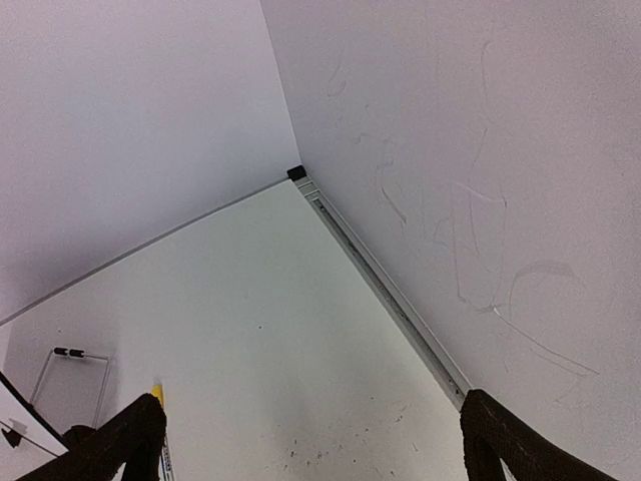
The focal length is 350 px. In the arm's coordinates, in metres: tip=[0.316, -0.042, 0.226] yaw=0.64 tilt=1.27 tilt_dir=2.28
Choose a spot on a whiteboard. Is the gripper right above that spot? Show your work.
Whiteboard: at (292, 378)
Where the gripper would land: below the picture
Gap right in the picture ≈ -0.073 m
Gap up in the picture ≈ 0.113 m
Picture right, in the arm's axes = (cos(yaw), sin(yaw)) = (cos(0.64), sin(0.64)) = (0.802, 0.597)
Picture up, in the arm's axes = (-sin(yaw), cos(yaw)) = (-0.597, 0.802)
Move = gap right × picture right + gap up × picture up = -0.073 × (0.802, 0.597) + 0.113 × (-0.597, 0.802) = (-0.126, 0.047) m
Goal = tip + move = (0.316, -0.042) + (-0.126, 0.047) = (0.190, 0.005) m
Distance to move = √((-0.126)² + 0.047²) = 0.134 m
Lined up (within 0.02 m)? 0.134 ≥ 0.02, so no
